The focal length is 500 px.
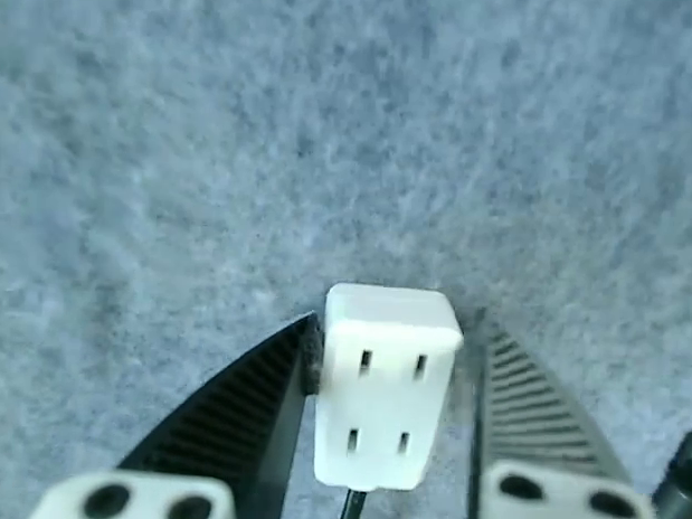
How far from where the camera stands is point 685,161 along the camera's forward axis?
0.11 metres

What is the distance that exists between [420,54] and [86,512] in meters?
0.09

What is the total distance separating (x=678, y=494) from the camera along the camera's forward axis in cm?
16.2

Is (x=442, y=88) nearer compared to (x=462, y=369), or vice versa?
(x=442, y=88)

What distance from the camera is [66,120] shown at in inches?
3.75

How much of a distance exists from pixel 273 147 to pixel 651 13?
0.07 metres

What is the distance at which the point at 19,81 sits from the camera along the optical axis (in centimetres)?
9.1

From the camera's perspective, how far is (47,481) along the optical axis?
0.15 metres

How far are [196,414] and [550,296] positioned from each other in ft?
0.28

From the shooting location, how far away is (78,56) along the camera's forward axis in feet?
0.29

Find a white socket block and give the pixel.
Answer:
[386, 402]

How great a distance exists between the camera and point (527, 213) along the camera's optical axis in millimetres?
112

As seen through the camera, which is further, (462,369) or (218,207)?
(462,369)

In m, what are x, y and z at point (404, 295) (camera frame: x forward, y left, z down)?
(0.115, -0.013, 0.008)

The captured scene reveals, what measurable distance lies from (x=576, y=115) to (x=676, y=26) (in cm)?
2.3

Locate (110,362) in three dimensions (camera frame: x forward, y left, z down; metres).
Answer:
(0.125, 0.058, 0.026)

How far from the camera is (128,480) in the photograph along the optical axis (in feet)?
0.25

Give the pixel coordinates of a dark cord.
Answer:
(352, 508)
